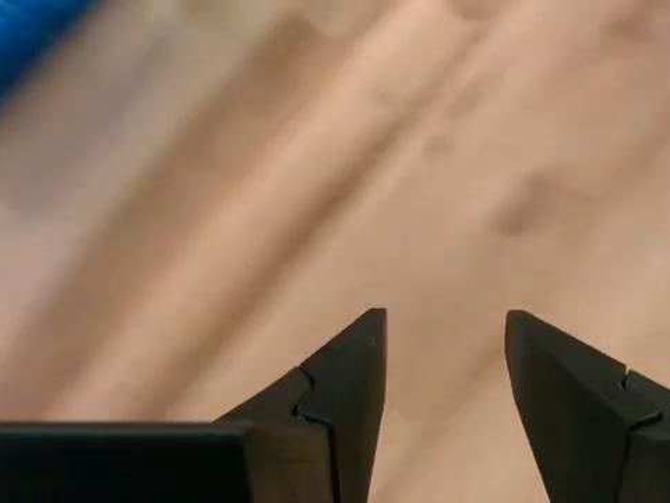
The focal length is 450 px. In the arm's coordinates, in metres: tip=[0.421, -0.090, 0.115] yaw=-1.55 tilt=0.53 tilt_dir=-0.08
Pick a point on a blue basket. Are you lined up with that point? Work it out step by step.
Blue basket: pixel (6, 30)
Where the gripper would land: (413, 335)
Offset right in the picture ≈ -0.168 m
Offset up in the picture ≈ 0.123 m
Picture right, in the arm's axes = (cos(yaw), sin(yaw)) = (cos(-1.55), sin(-1.55)) = (0.021, -1.000)
Picture up, in the arm's axes = (-sin(yaw), cos(yaw)) = (1.000, 0.021)
Move = offset right * picture right + offset up * picture up = -0.168 * (0.021, -1.000) + 0.123 * (1.000, 0.021) = (0.119, 0.171) m
New position = tip + move = (0.421, -0.090) + (0.119, 0.171) = (0.540, 0.081) m
Distance to move = sqrt(0.119^2 + 0.171^2) = 0.208 m
Lined up (within 0.02 m)? 0.208 >= 0.02, so no
